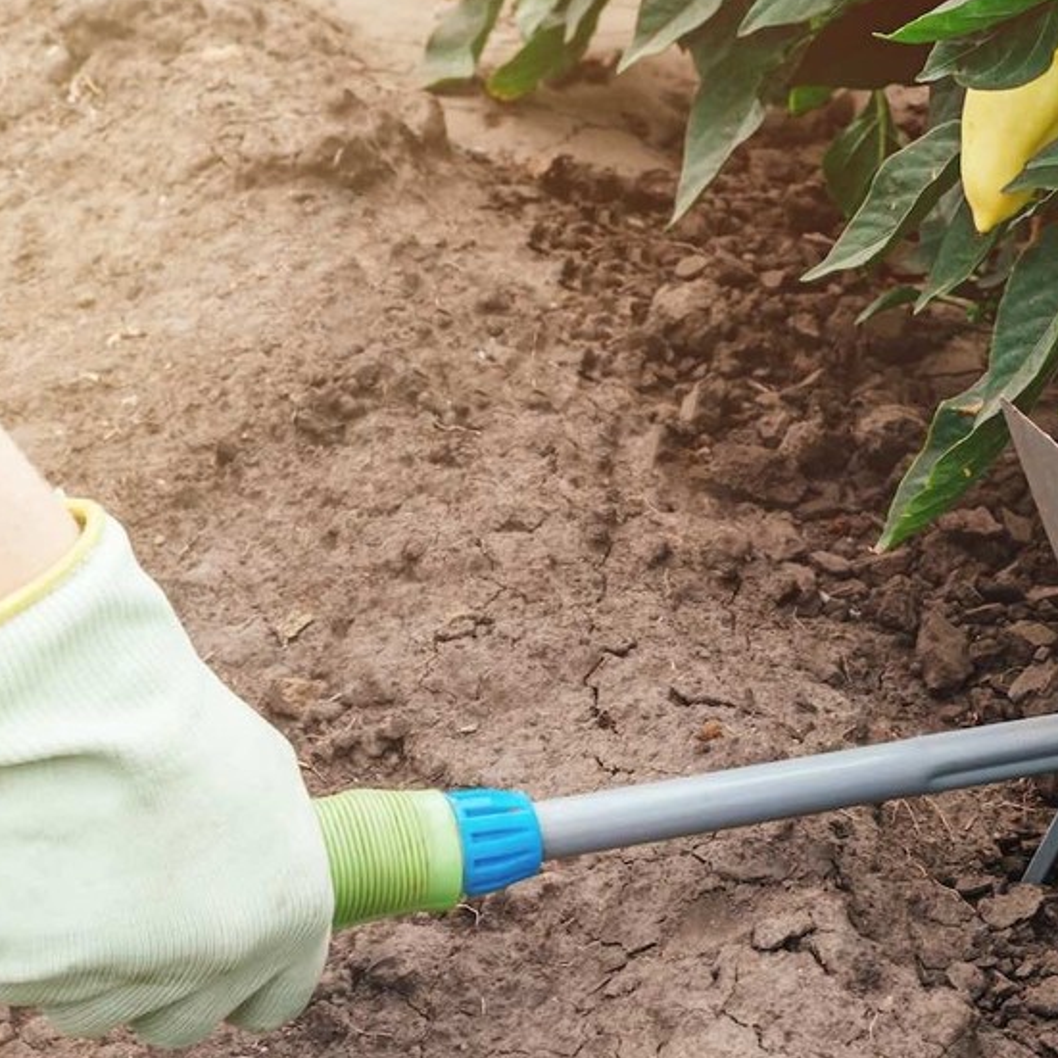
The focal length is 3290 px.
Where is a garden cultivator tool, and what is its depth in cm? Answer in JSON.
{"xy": [623, 817], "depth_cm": 106.0}
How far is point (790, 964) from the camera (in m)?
1.121
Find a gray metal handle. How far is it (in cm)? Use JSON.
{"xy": [840, 778], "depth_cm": 109.0}
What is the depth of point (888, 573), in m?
1.315
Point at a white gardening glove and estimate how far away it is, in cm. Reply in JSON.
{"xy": [104, 805], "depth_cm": 95.1}
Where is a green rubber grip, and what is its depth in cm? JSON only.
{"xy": [390, 853], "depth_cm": 101.2}
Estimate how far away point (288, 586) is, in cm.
131.6
